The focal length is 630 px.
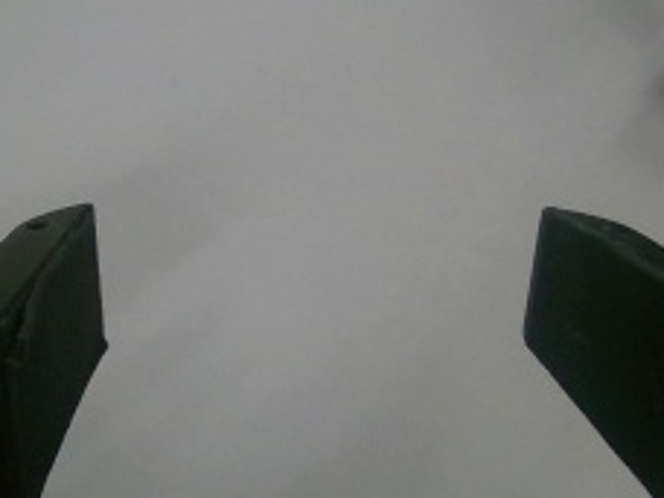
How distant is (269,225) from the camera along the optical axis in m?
0.20

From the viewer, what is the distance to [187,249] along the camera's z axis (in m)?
0.18

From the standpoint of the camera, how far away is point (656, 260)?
88mm

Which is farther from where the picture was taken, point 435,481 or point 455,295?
point 455,295

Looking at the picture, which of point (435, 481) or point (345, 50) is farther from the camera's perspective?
point (345, 50)

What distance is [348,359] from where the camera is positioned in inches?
7.72

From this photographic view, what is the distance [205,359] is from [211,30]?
115mm

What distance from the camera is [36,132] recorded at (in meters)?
0.17

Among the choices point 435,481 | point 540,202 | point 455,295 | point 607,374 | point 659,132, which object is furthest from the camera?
point 659,132

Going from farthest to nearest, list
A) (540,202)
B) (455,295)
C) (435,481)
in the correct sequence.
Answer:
(540,202) → (455,295) → (435,481)

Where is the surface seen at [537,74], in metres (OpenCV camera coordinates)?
(0.089, -0.077, 0.290)

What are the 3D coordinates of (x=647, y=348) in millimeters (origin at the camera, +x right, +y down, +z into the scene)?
(39, 12, 85)

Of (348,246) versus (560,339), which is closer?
(560,339)

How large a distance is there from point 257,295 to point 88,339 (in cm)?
9.9

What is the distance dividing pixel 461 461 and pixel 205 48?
0.16m

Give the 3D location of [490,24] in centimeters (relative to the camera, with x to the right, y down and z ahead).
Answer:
(6.9, -9.9, 28.8)

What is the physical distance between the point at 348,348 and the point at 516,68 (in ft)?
0.52

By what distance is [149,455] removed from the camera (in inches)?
6.28

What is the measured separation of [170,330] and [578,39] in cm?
24.6

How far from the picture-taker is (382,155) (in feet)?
0.76

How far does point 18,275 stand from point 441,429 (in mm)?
157

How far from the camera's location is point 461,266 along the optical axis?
9.08 inches

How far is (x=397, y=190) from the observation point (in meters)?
0.23
